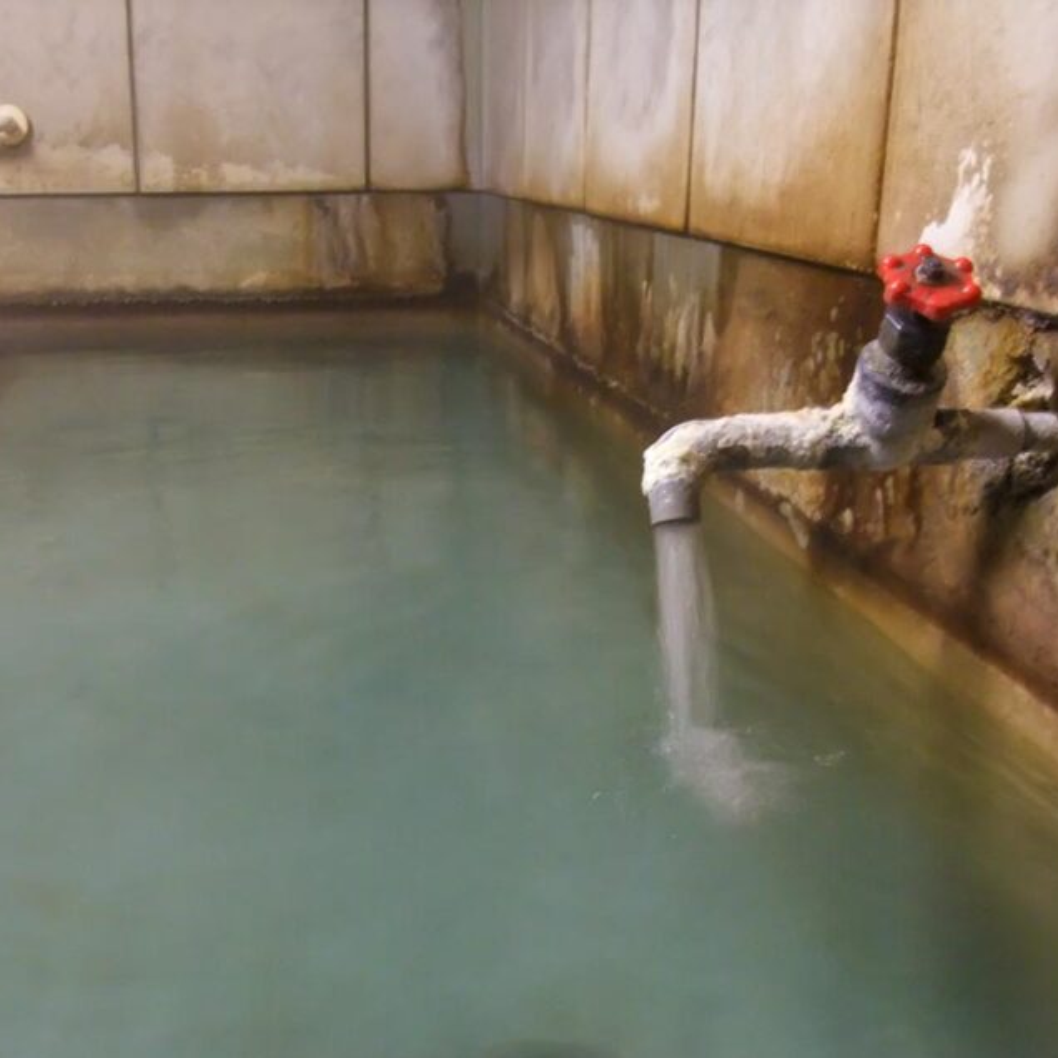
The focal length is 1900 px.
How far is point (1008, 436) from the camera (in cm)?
119.3
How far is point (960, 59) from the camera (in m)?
1.308
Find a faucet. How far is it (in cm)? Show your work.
Pixel: (869, 405)
Edges: (641, 486), (1047, 376)
Size in the image = √((1047 − 641)² + (486 − 376)²) = 421 px
Physical size ≈ 26.2 cm
Distance from the camera = focal length × physical size / size in the image = 1900 × 26.2 / 421 = 118.2 cm
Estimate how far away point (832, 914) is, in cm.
113.2
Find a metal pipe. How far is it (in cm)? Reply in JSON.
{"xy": [827, 448], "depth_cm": 120.0}
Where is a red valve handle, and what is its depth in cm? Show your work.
Pixel: (929, 283)
Edges: (877, 270), (982, 298)
Size in the image = √((982 − 877)² + (298 − 270)²) = 109 px
Physical size ≈ 6.3 cm
Distance from the camera = focal length × physical size / size in the image = 1900 × 6.3 / 109 = 109.8 cm
